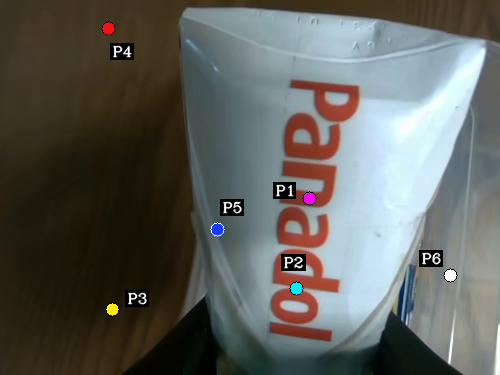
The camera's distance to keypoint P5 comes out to 6.7 cm.
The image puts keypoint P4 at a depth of 28.3 cm.
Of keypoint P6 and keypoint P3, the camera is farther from keypoint P3.
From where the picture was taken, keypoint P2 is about 6.4 cm away.
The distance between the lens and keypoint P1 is 6.0 cm.
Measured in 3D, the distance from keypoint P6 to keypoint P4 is 32.0 cm.
